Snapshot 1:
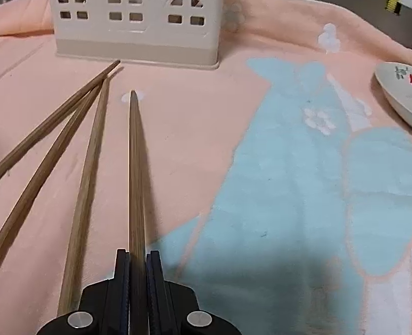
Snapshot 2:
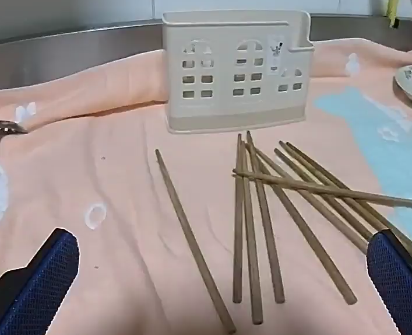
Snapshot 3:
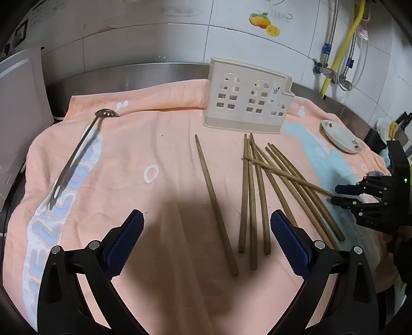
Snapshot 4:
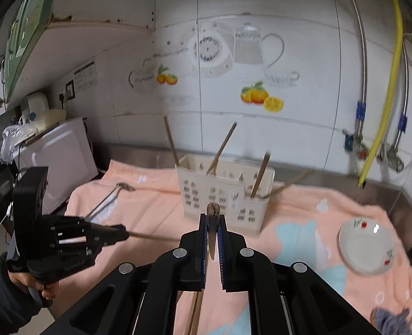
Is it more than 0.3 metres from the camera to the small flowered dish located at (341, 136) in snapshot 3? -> yes
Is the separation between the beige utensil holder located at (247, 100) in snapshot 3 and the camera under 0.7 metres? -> yes
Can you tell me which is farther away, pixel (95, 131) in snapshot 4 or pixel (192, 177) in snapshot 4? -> It's pixel (95, 131) in snapshot 4.
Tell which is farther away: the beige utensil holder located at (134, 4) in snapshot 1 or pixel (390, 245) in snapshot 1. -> I'd go with the beige utensil holder located at (134, 4) in snapshot 1.
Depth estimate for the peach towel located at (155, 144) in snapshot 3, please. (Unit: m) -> Close to 0.270 metres.
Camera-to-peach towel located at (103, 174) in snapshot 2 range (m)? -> The depth is 0.395 metres.
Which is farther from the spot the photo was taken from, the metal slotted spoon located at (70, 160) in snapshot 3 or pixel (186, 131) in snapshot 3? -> Pixel (186, 131) in snapshot 3 is deeper.
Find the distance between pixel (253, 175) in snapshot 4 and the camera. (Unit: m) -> Pixel (253, 175) in snapshot 4 sits about 0.349 metres away.
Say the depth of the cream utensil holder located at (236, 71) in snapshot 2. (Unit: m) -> Estimated at 0.426 metres.
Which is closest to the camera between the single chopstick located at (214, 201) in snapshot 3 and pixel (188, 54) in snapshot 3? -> The single chopstick located at (214, 201) in snapshot 3 is the nearer one.
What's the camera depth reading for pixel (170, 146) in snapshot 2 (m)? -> 0.444 metres.
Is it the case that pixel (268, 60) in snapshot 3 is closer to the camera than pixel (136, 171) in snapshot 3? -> no
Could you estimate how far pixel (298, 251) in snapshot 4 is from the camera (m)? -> I'd estimate 0.304 metres.
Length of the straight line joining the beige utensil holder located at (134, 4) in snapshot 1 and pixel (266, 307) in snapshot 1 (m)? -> Around 0.285 metres, point to point.
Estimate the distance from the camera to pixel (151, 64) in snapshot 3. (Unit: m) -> Depth: 0.305 metres.
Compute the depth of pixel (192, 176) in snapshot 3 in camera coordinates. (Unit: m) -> 0.233 metres or so.
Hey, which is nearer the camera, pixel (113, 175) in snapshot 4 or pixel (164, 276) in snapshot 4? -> Pixel (164, 276) in snapshot 4 sits closer.
